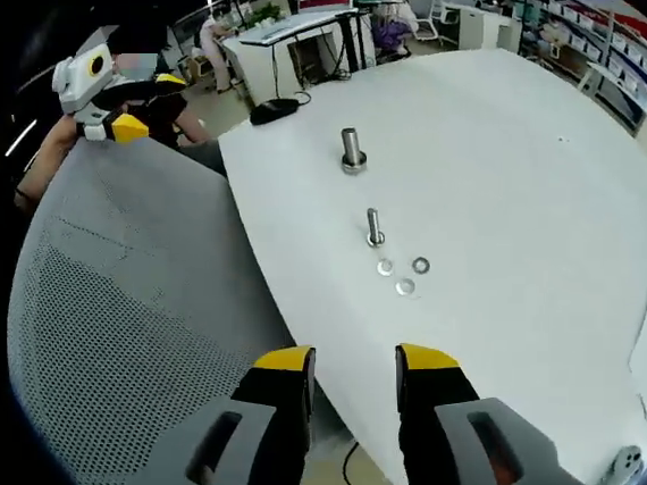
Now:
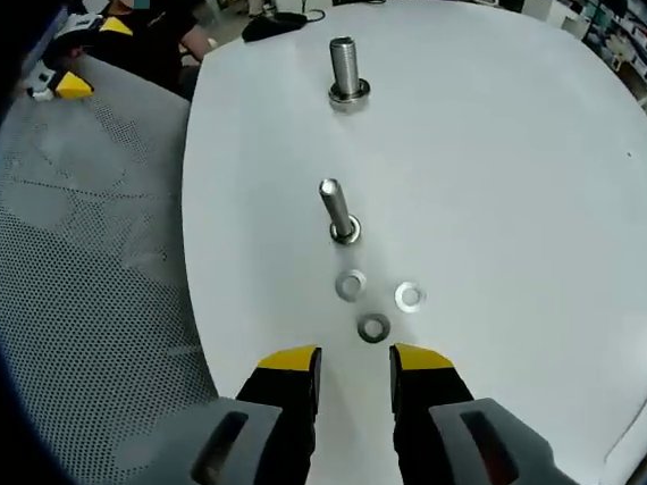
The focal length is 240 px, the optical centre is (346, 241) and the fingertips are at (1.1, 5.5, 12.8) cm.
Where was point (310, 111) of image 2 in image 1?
[328, 175]
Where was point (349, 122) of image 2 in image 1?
[357, 179]
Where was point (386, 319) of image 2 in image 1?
[411, 281]
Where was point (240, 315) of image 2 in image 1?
[318, 303]
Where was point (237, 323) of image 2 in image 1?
[317, 308]
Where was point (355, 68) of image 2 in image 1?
[357, 145]
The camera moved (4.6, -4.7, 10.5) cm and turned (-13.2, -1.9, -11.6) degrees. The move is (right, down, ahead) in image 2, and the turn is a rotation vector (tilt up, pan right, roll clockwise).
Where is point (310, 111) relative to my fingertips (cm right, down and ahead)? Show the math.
Same point in image 1: (328, 175)
Lens distortion: too large to triangulate
Depth ≈ 19.0 cm
Right of the camera ≈ -3.3 cm
Down from the camera ≈ -11.6 cm
Offset = (right, down, depth) - fingertips = (-3.3, -11.6, 19.0) - (1.1, 5.5, 12.8) = (-4.4, -17.1, 6.2) cm
If I closed now, would that point be between the fingertips? no
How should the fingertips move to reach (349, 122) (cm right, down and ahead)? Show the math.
Same point in image 1: (357, 179)
Lens distortion: small
With the camera's turn undone = (357, 179) rotated by (13.2, 1.9, 11.6) degrees = (386, 120)
Disparity in x = 386 - 349 = 37 px
Pixels from centre = 386 - 346 = 40 px
Depth = (focal length × move right - pixels from centre × move ahead) / disparity = (240 × 4.6 - 40 × 10.5) / 37 = (1104 - 420) / 37 = 684 / 37 = 18.5 cm
Right of the camera ≈ 0.2 cm
Down from the camera ≈ -10.2 cm
Offset = (right, down, depth) - fingertips = (0.2, -10.2, 18.5) - (1.1, 5.5, 12.8) = (-0.9, -15.7, 5.7) cm
If I closed now, would that point be between the fingertips? no
